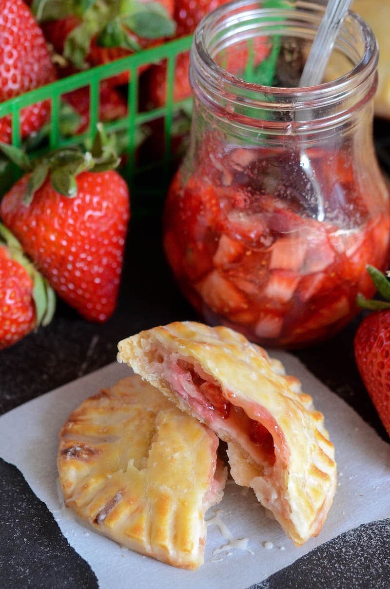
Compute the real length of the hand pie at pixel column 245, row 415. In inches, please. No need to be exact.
3 inches

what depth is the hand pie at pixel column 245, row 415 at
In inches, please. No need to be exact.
13 inches

